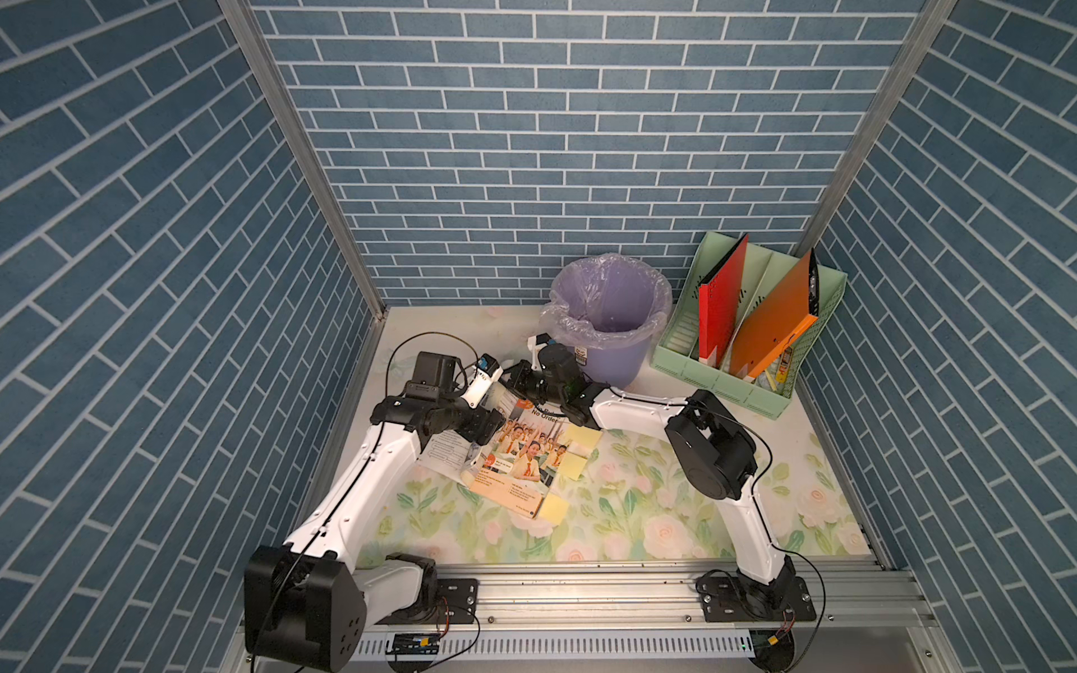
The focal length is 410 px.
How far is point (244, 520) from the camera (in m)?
0.739
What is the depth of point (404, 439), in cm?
53.1
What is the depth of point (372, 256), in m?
1.125
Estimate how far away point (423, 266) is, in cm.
116.0
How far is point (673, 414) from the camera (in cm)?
58.3
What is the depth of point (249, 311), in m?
0.748
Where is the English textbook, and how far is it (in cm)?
(516, 468), 90.1 cm
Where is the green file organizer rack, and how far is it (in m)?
(742, 322), 1.147 m
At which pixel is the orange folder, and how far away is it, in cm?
(782, 315), 80.4 cm
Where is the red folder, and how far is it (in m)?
(721, 298), 0.888 m
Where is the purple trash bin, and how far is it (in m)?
(606, 307), 1.041 m
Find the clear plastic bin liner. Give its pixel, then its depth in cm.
(599, 301), 102.3 cm
